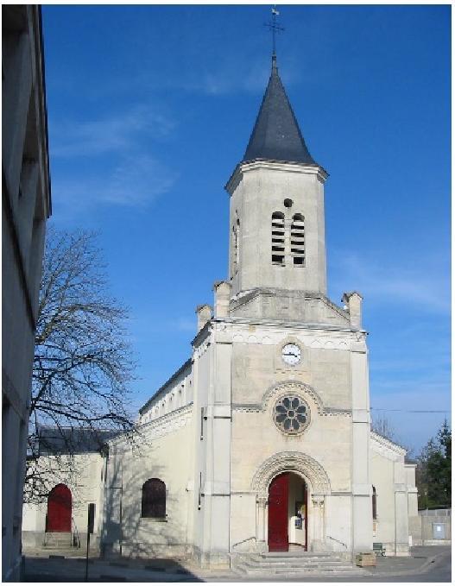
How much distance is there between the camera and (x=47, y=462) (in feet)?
108

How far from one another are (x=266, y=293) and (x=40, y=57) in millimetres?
17576

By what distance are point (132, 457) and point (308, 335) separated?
885 cm

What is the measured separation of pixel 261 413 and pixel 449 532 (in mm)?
21630

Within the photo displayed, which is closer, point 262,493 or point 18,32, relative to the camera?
point 18,32

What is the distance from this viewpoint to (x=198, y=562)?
80.7ft

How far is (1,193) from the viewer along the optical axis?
7469 mm

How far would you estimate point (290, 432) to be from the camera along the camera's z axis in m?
25.4

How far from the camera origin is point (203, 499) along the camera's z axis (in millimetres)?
24625

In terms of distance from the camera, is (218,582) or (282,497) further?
(282,497)

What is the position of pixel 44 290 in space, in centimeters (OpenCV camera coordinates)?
(-571, -8, 2011)

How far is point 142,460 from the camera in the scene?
26.8 m

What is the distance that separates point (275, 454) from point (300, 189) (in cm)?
1162

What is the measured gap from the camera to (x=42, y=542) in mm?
32344

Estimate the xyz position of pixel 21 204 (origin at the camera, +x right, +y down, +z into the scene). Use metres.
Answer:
(-3.73, -1.59, 11.66)

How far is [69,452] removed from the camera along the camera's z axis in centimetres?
1816

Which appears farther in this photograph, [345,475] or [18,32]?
[345,475]

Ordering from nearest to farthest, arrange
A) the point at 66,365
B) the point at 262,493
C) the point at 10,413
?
the point at 10,413, the point at 66,365, the point at 262,493

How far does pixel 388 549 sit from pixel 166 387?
18.5m

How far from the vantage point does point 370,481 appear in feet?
88.9

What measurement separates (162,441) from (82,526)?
933 centimetres

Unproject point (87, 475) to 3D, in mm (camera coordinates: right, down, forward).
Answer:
(-7431, 9679, 34250)

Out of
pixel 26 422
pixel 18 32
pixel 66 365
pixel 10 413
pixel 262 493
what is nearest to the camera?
pixel 18 32
